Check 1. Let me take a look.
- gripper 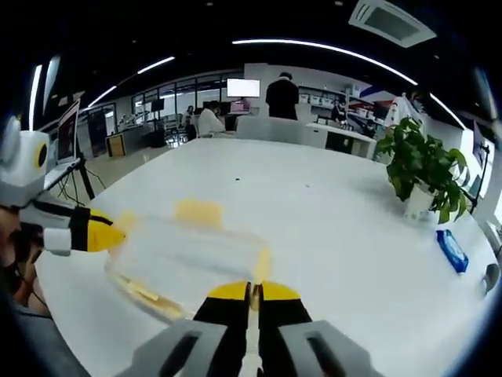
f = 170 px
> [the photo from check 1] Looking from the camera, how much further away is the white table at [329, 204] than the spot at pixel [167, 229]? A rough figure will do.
97 mm more distance.
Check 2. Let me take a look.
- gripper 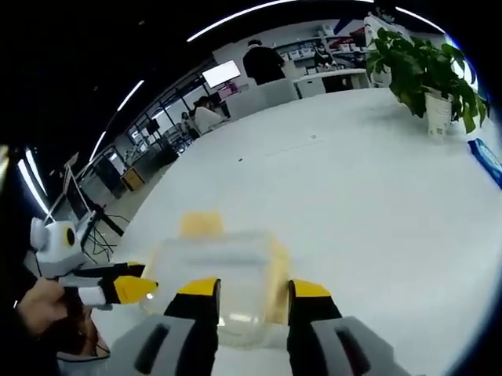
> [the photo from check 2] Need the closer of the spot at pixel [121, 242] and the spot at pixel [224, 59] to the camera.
The spot at pixel [121, 242], by the look of it.
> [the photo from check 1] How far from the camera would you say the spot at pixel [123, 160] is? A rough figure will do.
The spot at pixel [123, 160] sits about 3049 mm away.
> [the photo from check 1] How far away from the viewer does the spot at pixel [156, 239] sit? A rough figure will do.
It's 259 mm away.
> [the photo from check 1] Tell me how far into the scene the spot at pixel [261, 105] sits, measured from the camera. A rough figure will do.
It's 3768 mm away.
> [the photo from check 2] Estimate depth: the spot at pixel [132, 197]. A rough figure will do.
Maybe 3586 mm.
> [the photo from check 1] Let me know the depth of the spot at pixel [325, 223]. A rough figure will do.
328 mm from the camera.
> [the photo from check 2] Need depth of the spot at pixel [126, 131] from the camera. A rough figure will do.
Estimated at 4307 mm.
